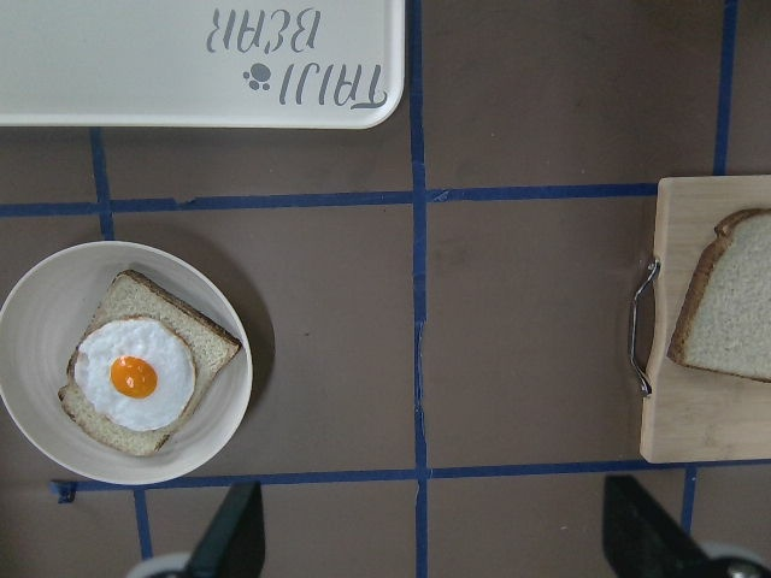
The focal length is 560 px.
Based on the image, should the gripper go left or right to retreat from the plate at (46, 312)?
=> right
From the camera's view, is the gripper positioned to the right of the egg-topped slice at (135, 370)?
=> yes
